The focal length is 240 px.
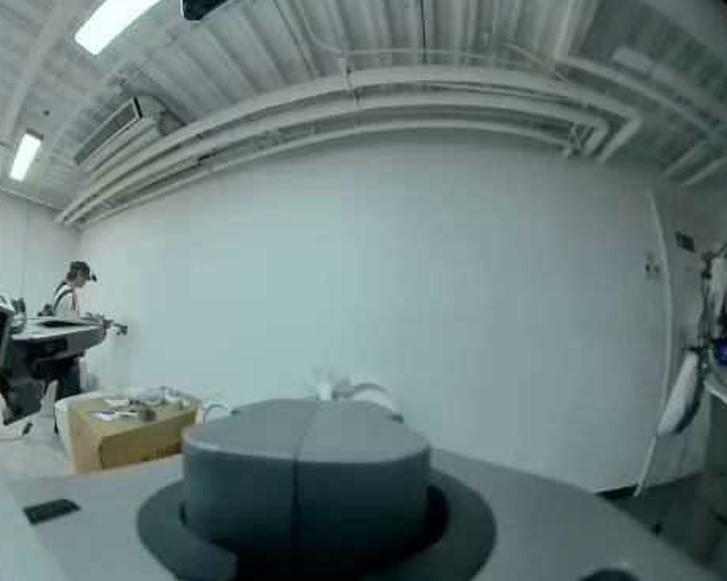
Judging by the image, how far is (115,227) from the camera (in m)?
1.920

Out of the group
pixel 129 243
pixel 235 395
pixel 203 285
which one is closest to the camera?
pixel 235 395

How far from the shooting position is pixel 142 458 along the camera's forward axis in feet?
2.368

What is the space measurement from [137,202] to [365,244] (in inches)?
100.72

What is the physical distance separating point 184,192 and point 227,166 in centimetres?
57.8

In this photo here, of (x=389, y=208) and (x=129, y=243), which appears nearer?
(x=389, y=208)

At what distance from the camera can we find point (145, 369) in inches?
57.65

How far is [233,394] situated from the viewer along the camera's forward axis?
130.9cm

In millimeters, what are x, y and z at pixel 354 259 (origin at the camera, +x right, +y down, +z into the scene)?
(-47, -180, 1359)

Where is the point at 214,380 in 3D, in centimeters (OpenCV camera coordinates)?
(-101.0, 61.1, 134.7)

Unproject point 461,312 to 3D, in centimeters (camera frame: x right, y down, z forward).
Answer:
(51.1, 10.6, 122.0)

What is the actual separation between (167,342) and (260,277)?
1020 millimetres

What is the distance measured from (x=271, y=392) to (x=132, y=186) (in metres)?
2.581

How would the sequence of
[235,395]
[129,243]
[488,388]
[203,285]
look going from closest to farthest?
1. [488,388]
2. [235,395]
3. [203,285]
4. [129,243]

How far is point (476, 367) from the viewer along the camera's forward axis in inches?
45.47

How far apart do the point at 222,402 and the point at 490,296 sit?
1.562 metres

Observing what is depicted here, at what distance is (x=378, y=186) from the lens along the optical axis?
142.6 centimetres

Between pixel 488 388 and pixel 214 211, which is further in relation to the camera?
pixel 214 211

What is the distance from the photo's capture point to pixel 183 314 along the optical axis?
1.487 m

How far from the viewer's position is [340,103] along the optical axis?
1181 millimetres

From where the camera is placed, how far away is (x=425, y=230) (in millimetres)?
1332

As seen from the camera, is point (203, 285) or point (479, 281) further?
point (203, 285)

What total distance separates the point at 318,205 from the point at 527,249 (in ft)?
4.066
